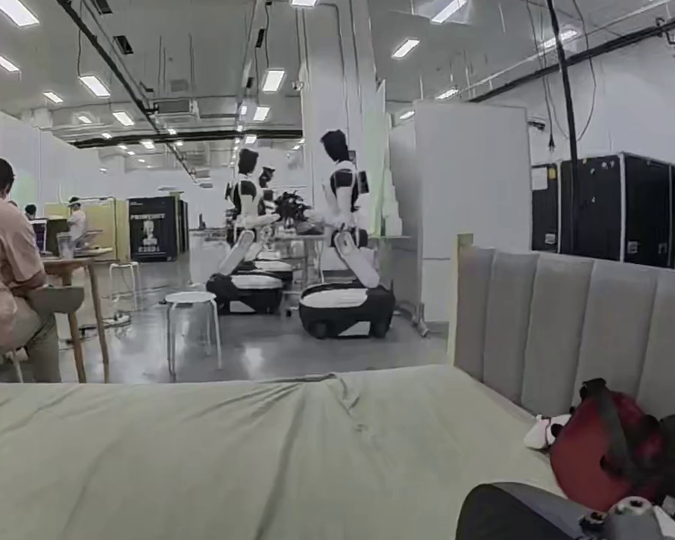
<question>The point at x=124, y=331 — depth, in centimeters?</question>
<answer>Approximately 309.8 centimeters</answer>
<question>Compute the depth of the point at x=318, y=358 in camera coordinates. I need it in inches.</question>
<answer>Approximately 103.4 inches</answer>
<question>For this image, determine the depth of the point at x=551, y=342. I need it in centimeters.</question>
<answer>Approximately 82.6 centimeters</answer>
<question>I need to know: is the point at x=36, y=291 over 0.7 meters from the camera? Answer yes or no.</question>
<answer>Yes</answer>
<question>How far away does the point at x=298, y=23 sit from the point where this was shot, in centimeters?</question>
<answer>Approximately 554.3 centimeters</answer>
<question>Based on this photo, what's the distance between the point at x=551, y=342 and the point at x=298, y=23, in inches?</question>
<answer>Approximately 238.8 inches</answer>
